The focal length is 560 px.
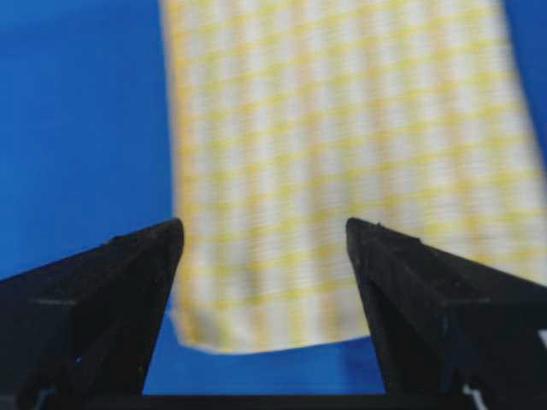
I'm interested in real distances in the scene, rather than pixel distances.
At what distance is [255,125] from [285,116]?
1.3 centimetres

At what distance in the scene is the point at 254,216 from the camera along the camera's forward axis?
0.22 metres

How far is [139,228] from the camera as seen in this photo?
0.23m

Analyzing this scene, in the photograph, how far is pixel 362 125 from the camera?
219mm

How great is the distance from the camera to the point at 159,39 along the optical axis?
25.0cm

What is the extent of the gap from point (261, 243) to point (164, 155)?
0.06 meters

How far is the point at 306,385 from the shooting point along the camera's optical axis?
0.21 metres

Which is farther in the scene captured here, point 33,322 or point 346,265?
point 346,265

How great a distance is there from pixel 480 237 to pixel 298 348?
7.9cm

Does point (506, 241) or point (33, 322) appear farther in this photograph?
point (506, 241)

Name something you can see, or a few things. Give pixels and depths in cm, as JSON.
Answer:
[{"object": "towel", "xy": [342, 154], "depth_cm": 21.9}]

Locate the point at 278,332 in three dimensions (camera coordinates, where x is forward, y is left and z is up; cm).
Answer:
(21.0, -0.3, -4.5)

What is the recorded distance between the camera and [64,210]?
0.804 feet

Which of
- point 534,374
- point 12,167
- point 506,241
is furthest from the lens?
point 12,167

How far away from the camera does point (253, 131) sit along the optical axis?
0.23 m

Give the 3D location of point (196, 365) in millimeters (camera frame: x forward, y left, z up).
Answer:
(219, 29, -60)

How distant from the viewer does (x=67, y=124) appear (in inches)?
9.97

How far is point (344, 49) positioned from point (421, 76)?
0.109ft
